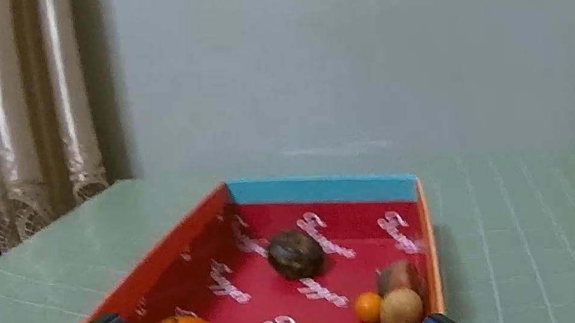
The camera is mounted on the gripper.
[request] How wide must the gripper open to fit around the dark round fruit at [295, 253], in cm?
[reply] 4.5 cm
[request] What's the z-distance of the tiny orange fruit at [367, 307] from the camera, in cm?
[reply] 26.4 cm
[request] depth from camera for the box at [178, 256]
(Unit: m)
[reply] 0.303 m
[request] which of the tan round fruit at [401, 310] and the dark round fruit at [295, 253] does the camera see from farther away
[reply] The dark round fruit
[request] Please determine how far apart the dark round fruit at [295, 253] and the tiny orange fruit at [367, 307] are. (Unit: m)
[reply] 0.078 m
